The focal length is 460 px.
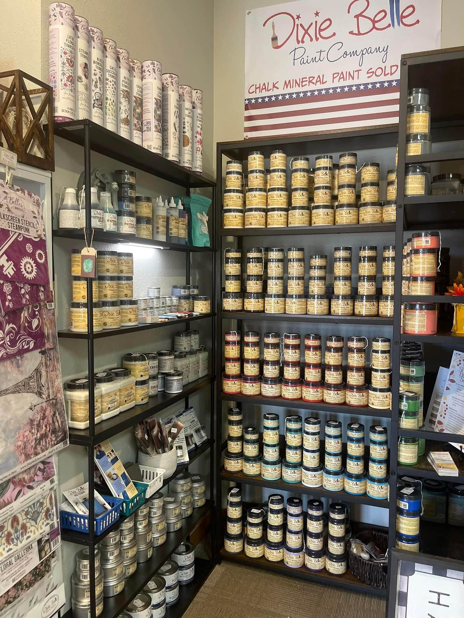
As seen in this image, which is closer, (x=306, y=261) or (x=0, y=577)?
(x=0, y=577)

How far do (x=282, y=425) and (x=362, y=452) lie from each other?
60 cm

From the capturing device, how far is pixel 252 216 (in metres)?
2.25

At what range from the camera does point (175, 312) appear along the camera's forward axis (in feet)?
6.99

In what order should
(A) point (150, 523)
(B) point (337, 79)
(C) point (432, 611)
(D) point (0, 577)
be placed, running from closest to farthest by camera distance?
1. (D) point (0, 577)
2. (C) point (432, 611)
3. (A) point (150, 523)
4. (B) point (337, 79)

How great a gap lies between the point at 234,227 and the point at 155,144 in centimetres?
60

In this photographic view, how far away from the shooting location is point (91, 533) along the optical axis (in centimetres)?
151

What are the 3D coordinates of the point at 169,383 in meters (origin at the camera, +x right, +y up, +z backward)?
(-0.28, -0.33, -2.07)

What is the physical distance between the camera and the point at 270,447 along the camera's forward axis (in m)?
2.29

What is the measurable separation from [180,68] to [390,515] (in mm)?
2270

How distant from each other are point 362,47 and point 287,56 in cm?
39

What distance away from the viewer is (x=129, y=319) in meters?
1.72

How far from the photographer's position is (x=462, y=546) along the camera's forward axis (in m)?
1.79

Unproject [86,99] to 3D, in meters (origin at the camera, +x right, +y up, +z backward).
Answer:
(-0.48, 0.69, -1.53)

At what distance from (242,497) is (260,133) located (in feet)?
6.93

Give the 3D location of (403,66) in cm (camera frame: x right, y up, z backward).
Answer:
(58, 83, -158)

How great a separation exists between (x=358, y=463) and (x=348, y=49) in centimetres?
208

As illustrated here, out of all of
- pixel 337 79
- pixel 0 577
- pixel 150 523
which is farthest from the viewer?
pixel 337 79

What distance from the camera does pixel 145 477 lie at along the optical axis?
6.51 ft

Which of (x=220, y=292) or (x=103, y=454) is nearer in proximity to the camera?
(x=103, y=454)

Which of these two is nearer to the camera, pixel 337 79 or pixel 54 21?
pixel 54 21

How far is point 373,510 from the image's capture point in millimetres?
2467

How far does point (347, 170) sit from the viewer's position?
82.5 inches
